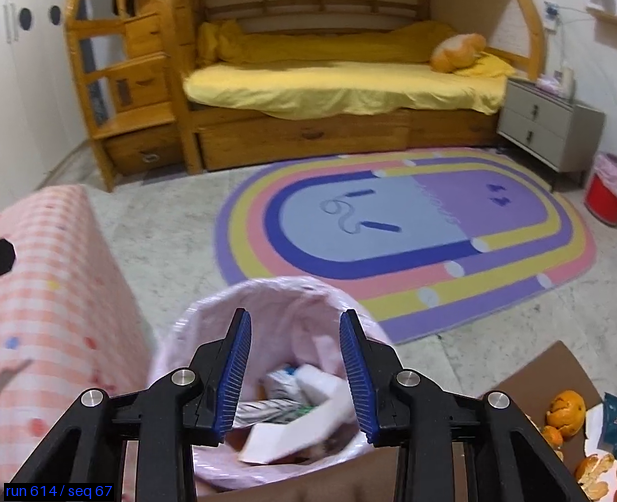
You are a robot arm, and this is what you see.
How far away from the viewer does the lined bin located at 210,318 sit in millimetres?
381mm.
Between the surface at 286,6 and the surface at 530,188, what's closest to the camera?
The surface at 530,188.
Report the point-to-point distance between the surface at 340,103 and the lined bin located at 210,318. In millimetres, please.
1061mm.
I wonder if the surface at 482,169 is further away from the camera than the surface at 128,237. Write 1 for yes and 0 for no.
1
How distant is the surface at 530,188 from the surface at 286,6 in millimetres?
2168mm.
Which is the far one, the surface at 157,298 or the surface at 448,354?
The surface at 157,298.
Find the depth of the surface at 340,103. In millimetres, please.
1151mm.
